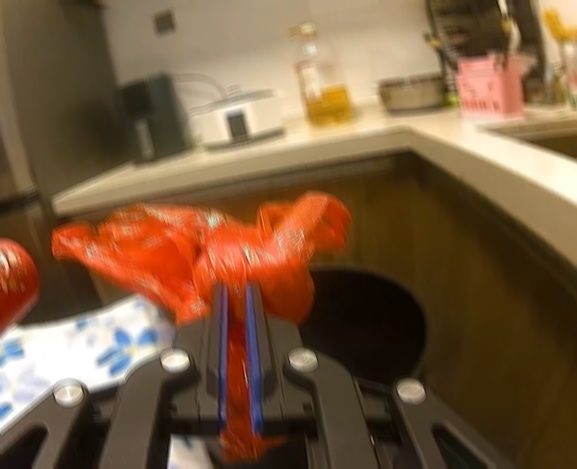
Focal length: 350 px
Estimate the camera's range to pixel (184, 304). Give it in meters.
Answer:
0.128 meters.
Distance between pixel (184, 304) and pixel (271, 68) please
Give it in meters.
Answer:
1.268 meters.
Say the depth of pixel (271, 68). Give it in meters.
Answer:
1.213 meters.
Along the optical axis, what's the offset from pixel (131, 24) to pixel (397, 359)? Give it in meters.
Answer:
-0.833 meters.
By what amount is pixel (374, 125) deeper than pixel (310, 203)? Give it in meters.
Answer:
0.693 meters.
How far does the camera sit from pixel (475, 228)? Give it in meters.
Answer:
0.496 meters.
